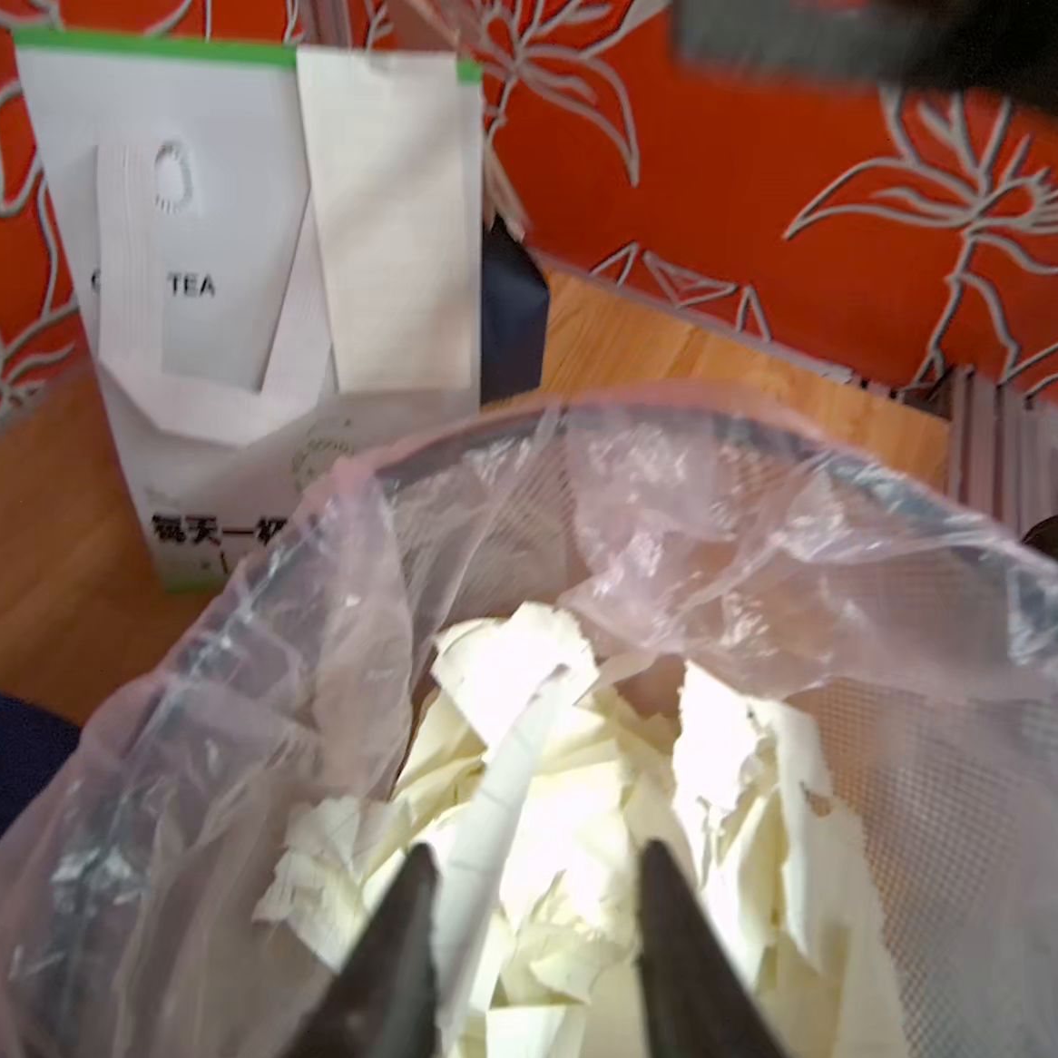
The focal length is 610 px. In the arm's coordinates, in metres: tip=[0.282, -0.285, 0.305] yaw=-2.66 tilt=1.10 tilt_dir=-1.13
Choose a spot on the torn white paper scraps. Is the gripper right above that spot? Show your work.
Torn white paper scraps: at (563, 755)
Spot straight below the gripper: (509, 941)
Gap right in the picture ≈ 0.017 m
Gap up in the picture ≈ 0.052 m
Picture right, in the arm's axes = (cos(yaw), sin(yaw)) = (cos(-2.66), sin(-2.66)) = (-0.886, -0.463)
Picture up, in the arm's axes = (-sin(yaw), cos(yaw)) = (0.463, -0.886)
Move = gap right × picture right + gap up × picture up = 0.017 × (-0.886, -0.463) + 0.052 × (0.463, -0.886) = (0.009, -0.054) m
New position = tip + move = (0.282, -0.285) + (0.009, -0.054) = (0.291, -0.339) m
Distance to move = √(0.009² + (-0.054)²) = 0.055 m
Lined up (within 0.02 m)? 0.055 ≥ 0.02, so no
